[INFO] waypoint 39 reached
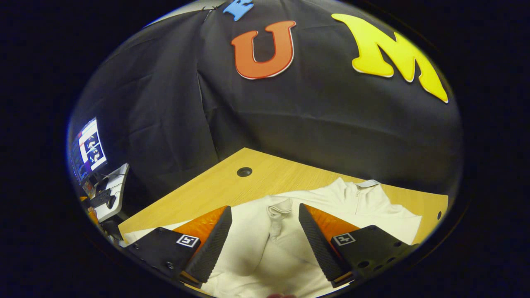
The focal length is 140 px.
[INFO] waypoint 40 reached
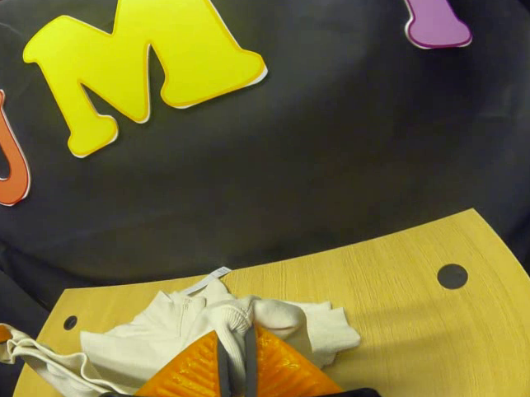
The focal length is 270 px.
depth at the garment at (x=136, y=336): 15.7 inches.
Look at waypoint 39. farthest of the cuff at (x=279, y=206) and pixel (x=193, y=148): Pixel (x=193, y=148).
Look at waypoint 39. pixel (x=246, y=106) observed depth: 20.7 inches.
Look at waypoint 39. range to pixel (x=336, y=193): 12.3 inches.
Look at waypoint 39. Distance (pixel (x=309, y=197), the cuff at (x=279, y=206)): 4.1 inches.
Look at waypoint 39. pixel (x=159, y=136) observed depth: 22.9 inches.
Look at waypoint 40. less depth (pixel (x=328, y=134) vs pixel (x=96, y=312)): Pixel (x=328, y=134).
